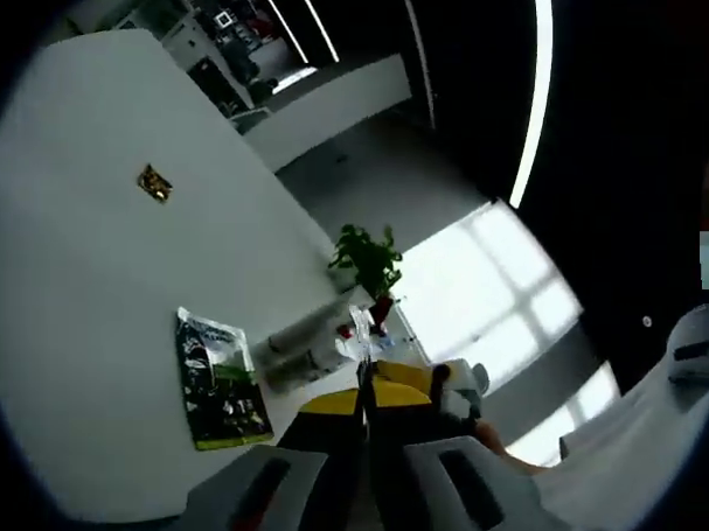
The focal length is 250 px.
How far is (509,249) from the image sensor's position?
2321 millimetres

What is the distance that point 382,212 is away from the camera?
2.94m

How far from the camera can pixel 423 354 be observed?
2251 mm

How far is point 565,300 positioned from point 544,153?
1.54 metres

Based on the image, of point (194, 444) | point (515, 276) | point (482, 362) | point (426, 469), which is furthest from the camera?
point (515, 276)

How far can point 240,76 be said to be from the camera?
2.00 metres

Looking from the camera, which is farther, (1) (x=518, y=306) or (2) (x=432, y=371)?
(1) (x=518, y=306)

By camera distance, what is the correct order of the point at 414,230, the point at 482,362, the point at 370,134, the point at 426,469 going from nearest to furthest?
the point at 426,469 → the point at 482,362 → the point at 414,230 → the point at 370,134

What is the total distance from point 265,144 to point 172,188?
2.74m

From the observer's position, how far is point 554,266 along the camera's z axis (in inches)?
81.26

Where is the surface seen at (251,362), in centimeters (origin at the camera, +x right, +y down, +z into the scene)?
(-14.4, 13.6, 30.7)

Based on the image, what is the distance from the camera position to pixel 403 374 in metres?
0.15

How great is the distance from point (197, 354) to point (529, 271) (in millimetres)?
2811

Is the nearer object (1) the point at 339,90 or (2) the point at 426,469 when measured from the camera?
(2) the point at 426,469

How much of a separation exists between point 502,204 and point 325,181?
2.39 metres

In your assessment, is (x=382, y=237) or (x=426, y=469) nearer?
(x=426, y=469)

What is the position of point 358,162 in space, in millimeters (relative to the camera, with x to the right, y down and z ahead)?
(50, -1470, 3328)

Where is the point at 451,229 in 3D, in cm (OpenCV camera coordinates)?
(109.7, -41.1, 263.3)

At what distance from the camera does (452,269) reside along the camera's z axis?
2.48 meters

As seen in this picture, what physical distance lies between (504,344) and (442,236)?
135.9 cm

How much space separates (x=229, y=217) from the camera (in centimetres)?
48.6

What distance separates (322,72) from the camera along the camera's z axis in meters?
2.38

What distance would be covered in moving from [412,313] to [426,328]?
21.6 centimetres
